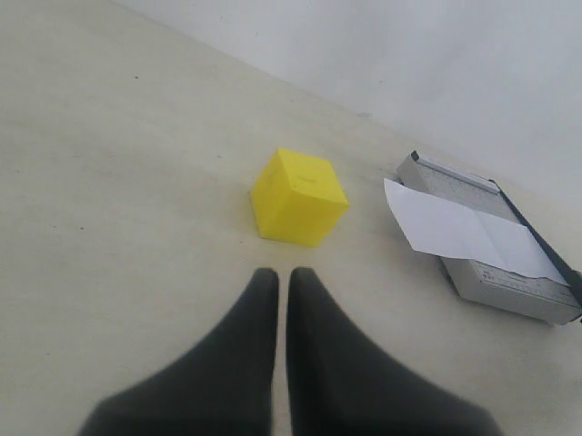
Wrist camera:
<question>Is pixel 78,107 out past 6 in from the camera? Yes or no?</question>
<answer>yes</answer>
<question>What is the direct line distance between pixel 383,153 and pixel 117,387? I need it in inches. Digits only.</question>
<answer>20.4</answer>
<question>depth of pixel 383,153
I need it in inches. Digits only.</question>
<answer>26.4</answer>
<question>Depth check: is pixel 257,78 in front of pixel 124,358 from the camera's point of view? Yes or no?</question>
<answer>no</answer>
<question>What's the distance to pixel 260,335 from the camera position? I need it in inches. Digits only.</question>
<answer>3.2</answer>
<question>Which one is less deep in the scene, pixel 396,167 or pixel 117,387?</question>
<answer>pixel 117,387</answer>
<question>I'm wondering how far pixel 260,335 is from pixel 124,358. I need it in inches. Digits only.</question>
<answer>8.5</answer>
